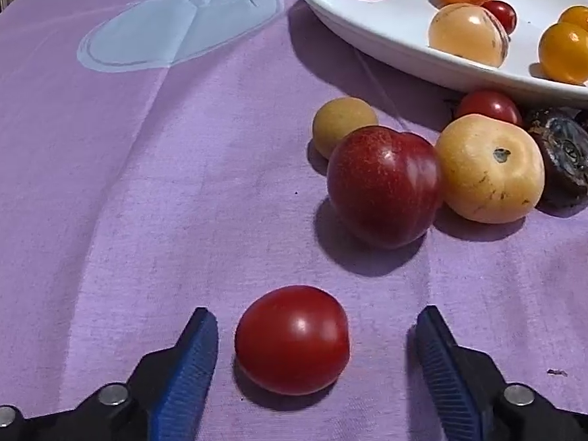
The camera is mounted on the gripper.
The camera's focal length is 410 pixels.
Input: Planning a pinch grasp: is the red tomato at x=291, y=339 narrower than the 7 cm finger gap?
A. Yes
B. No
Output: A. Yes
